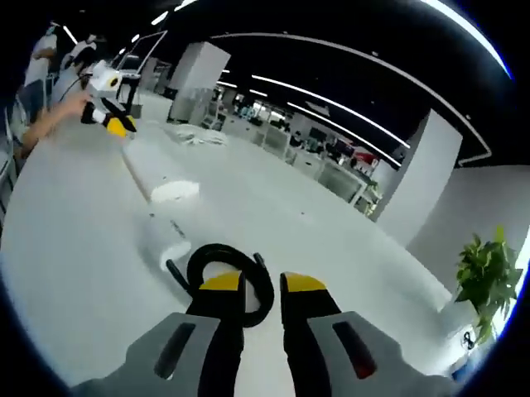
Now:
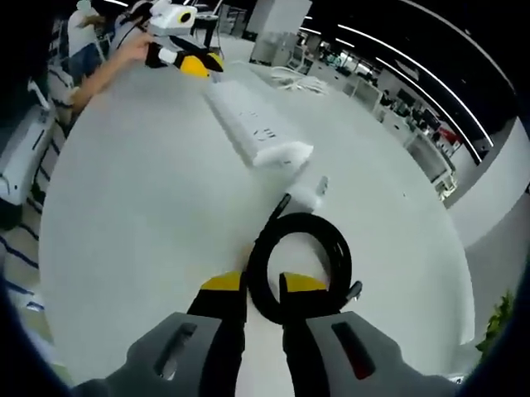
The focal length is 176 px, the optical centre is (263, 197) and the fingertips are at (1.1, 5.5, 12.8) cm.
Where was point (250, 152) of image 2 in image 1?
[148, 191]
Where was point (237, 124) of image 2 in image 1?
[140, 172]
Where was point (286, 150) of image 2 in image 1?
[174, 187]
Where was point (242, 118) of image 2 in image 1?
[144, 168]
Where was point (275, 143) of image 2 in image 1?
[165, 182]
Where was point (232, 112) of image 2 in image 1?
[138, 163]
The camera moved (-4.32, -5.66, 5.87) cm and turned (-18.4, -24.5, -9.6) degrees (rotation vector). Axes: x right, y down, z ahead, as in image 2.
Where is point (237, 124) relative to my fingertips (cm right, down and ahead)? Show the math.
Same point in image 1: (140, 172)
Lens distortion: too large to triangulate
Estimated depth ≈ 21.9 cm
Right of the camera ≈ -3.5 cm
Down from the camera ≈ -9.9 cm
From the fingertips = (right, down, depth) - fingertips = (-3.5, -9.9, 21.9) - (1.1, 5.5, 12.8) = (-4.6, -15.4, 9.1) cm
Between the fingers? no
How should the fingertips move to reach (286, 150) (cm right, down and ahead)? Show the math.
Same point in image 1: (174, 187)
Lens distortion: small
Without the rotation = (174, 187) rotated by (18.4, 24.5, 9.6) degrees = (260, 123)
Disparity in y = 123 - 150 = -27 px
Pixels from centre = 123 - 197 = -74 px
Depth = (focal length × move down - pixels from centre × move ahead) / disparity = (176 × (-5.66) - (-74) × 5.87) / (-27) = (-996.16 - (-434.38)) / (-27) = -561.78 / (-27) = 20.8 cm
Right of the camera ≈ 2.7 cm
Down from the camera ≈ -5.9 cm
From the fingertips = (right, down, depth) - fingertips = (2.7, -5.9, 20.8) - (1.1, 5.5, 12.8) = (1.6, -11.4, 8.0) cm
Between the fingers? no
